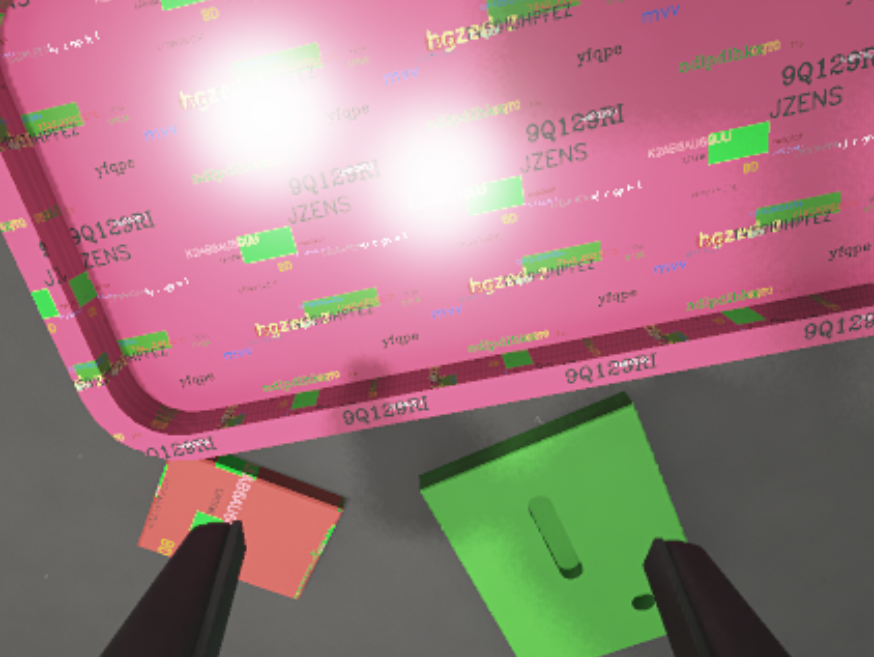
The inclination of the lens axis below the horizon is 69 deg.
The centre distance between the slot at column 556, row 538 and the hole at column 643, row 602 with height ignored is 0.04 m.
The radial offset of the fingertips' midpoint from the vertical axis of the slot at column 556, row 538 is 0.07 m.
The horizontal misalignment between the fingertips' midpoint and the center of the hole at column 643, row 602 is 0.11 m.
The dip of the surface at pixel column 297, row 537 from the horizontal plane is 0 deg.
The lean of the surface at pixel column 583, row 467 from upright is 90 deg.
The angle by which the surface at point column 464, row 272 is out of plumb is 90 deg.
